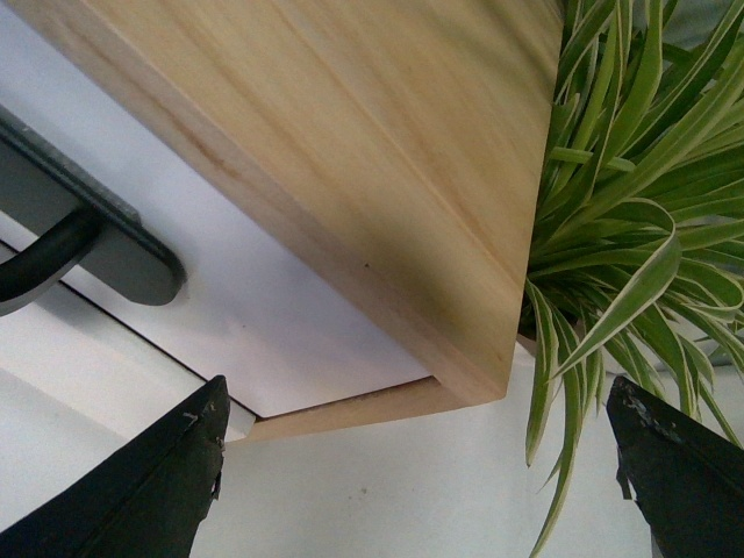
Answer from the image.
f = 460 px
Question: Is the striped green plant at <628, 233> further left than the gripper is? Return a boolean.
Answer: false

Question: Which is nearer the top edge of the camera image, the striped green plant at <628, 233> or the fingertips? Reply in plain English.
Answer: The striped green plant at <628, 233> is nearer the top of the camera image than the fingertips.

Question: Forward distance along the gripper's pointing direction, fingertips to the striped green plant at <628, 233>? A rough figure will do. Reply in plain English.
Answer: It's 0.14 m.

